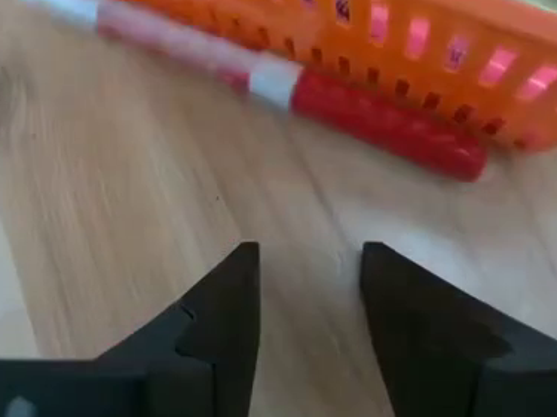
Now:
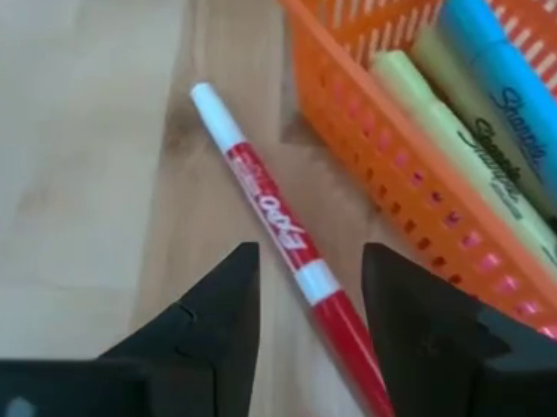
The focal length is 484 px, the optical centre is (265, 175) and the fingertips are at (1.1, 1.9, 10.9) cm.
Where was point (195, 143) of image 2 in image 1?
[12, 100]
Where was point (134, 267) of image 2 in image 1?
[13, 285]
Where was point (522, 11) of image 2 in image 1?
out of view
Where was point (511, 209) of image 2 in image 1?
out of view
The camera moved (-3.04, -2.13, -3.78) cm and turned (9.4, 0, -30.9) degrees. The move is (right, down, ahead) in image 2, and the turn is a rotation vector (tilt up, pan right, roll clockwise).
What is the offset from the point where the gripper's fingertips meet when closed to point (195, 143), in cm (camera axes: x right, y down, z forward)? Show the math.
Match in image 1: (12, 100)
Lens distortion: small
Corrected for the turn = (12, 100) rotated by (-9.4, 0, 30.9) degrees = (72, 61)
Shift in x = 72 - 195 = -123 px
Pixels from centre = 72 - 265 = -193 px
Depth = (focal length * move right - pixels from centre * move ahead) / shift = (484 * (-3.04) - (-193) * (-3.78)) / (-123) = (-1471.36 - 729.54) / (-123) = -2200.9 / (-123) = 17.9 cm
Right of the camera = (x - centre x) * depth / focal length = (195 - 265) * 17.9 / 484 = -2.6 cm
Down from the camera = (y - centre y) * depth / focal length = (143 - 175) * 17.9 / 484 = -1.2 cm
From the fingertips = (right, down, depth) - fingertips = (-2.6, -1.2, 17.9) - (1.1, 1.9, 10.9) = (-3.7, -3.1, 7.0) cm
Between the fingers? no
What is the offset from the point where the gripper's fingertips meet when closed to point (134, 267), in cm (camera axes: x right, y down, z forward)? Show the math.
Match in image 1: (13, 285)
Lens distortion: small
Corrected for the turn = (13, 285) rotated by (-9.4, 0, 30.9) degrees = (-36, 215)
Shift in x = -36 - 134 = -170 px
Pixels from centre = -36 - 265 = -301 px
Depth = (focal length * move right - pixels from centre * move ahead) / shift = (484 * (-3.04) - (-301) * (-3.78)) / (-170) = (-1471.36 - 1137.78) / (-170) = -2609.14 / (-170) = 15.3 cm
Right of the camera = (x - centre x) * depth / focal length = (134 - 265) * 15.3 / 484 = -4.1 cm
Down from the camera = (y - centre y) * depth / focal length = (267 - 175) * 15.3 / 484 = 2.9 cm
From the fingertips = (right, down, depth) - fingertips = (-4.1, 2.9, 15.3) - (1.1, 1.9, 10.9) = (-5.2, 1.0, 4.4) cm
Between the fingers? no
